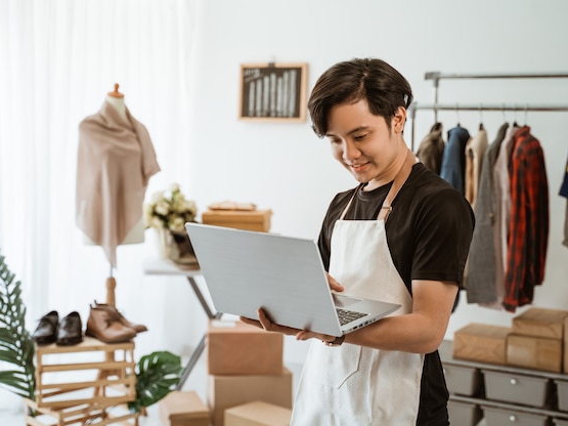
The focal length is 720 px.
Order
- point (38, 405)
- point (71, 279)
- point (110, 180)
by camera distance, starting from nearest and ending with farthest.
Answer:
point (38, 405)
point (110, 180)
point (71, 279)

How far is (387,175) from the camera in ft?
4.56

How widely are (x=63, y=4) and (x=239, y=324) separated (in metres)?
1.85

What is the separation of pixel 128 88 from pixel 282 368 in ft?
6.14

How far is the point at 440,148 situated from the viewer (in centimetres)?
314

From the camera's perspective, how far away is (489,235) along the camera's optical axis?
117 inches

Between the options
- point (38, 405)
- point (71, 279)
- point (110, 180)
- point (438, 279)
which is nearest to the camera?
point (438, 279)

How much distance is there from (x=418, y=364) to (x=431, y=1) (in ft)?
9.82

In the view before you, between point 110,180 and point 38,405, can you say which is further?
point 110,180

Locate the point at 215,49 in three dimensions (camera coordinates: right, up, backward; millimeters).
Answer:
(-419, 998, -4414)

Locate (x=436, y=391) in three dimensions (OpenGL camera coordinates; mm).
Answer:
(290, -340, -1375)

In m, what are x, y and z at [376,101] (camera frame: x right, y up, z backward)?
(0.16, 0.20, -1.29)

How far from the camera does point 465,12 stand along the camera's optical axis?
386 centimetres

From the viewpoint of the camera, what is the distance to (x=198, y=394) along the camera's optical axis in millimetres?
3571

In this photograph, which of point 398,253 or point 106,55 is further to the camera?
point 106,55

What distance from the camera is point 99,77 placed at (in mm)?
3936

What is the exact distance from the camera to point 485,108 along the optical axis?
3.06 meters

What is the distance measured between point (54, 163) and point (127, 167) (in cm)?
59

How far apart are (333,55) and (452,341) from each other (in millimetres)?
1801

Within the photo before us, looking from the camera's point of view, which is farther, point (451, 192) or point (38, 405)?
point (38, 405)

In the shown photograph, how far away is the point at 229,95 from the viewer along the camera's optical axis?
4426 millimetres

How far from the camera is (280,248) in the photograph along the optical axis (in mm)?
1147

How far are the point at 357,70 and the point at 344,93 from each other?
53 millimetres
